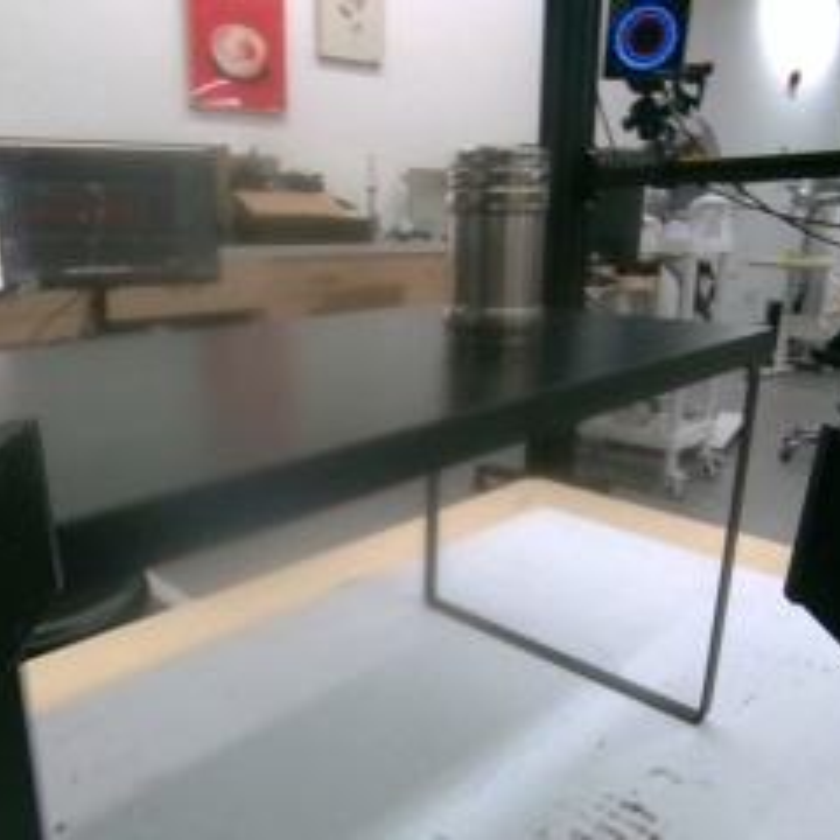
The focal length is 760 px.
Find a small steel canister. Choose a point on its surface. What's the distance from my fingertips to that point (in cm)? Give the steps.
Where the fingertips would meet: pixel (414, 465), depth ≈ 11.2 cm
Small steel canister: pixel (498, 173), depth ≈ 29.6 cm
Forward = object depth − fingertip depth = 29.6 − 11.2 = 18.4 cm
Right of the fingertips ≈ 5.1 cm
Down from the fingertips ≈ -10.3 cm
Straight-line distance = √(forward² + right² + down²) = √(18.4² + 5.1² + (-10.3)²) = 21.7 cm
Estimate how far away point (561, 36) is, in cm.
132.1
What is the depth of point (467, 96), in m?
3.969
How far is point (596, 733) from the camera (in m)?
0.408
